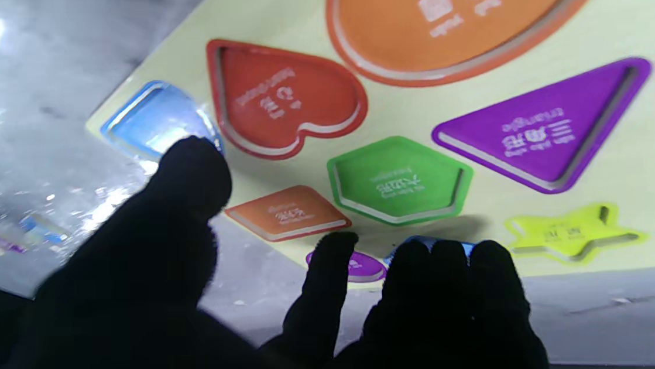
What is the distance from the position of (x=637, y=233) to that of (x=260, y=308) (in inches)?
12.42

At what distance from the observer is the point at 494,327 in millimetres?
113

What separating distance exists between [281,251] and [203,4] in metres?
0.152

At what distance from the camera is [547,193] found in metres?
0.119

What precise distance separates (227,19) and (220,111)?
3.5 cm

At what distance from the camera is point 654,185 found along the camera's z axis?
0.108m

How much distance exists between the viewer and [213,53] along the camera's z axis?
94mm

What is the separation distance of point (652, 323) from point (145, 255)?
28.7cm

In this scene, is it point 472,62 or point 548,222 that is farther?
point 548,222

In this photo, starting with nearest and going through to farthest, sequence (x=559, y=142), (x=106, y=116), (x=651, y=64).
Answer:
1. (x=651, y=64)
2. (x=559, y=142)
3. (x=106, y=116)

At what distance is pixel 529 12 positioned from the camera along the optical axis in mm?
72

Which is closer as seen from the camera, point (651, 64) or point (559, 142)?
point (651, 64)

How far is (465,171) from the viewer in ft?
0.377

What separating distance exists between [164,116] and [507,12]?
114mm

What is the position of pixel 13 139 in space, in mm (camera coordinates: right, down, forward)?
(-156, -22, 153)

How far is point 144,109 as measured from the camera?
11.8 cm

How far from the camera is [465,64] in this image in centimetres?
8.5

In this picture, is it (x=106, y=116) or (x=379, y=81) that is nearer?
(x=379, y=81)

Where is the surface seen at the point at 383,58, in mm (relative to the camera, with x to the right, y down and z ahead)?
(15, -34, 87)

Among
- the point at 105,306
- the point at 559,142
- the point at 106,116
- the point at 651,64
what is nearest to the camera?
the point at 105,306

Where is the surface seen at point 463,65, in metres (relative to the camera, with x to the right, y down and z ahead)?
(0.036, -0.031, 0.085)

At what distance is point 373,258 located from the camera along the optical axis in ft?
0.599

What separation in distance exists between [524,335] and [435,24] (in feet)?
0.343
